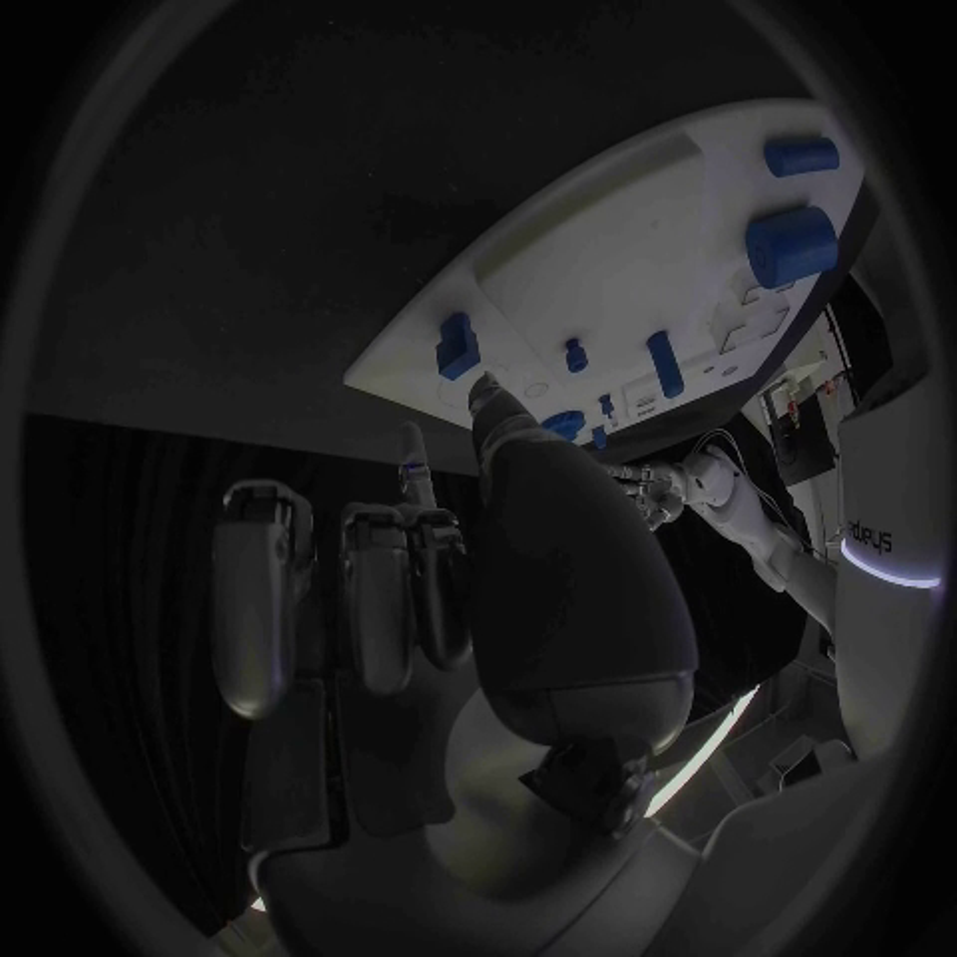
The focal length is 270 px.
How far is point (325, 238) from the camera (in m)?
0.090
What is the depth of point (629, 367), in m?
0.195
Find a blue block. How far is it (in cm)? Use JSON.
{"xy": [457, 353], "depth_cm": 13.8}
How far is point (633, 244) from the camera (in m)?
0.093
